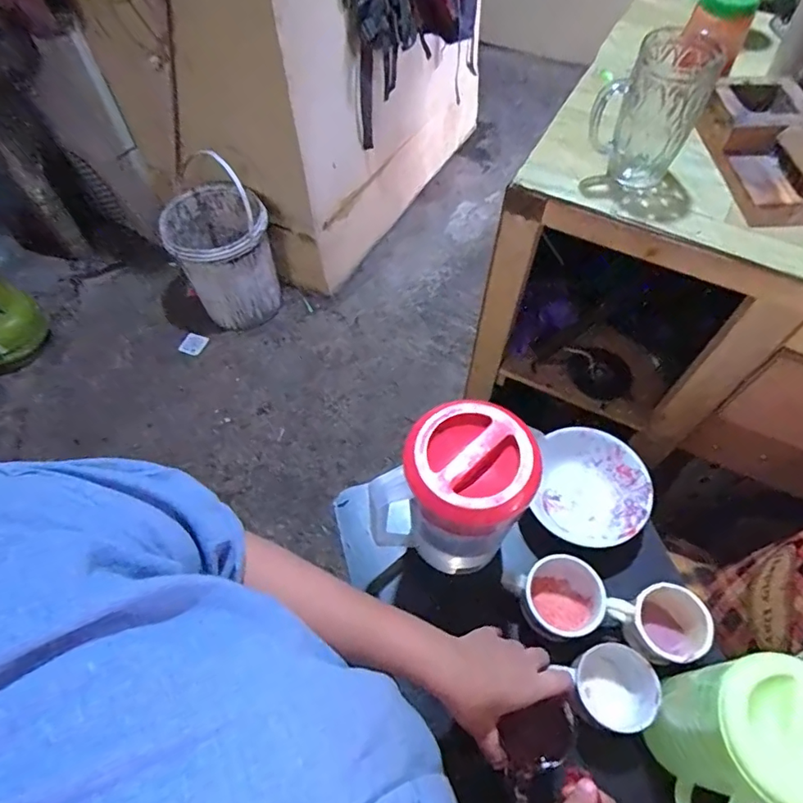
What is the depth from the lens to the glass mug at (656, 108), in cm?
54.6
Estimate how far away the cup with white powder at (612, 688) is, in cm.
56.7
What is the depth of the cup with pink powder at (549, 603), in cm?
61.2
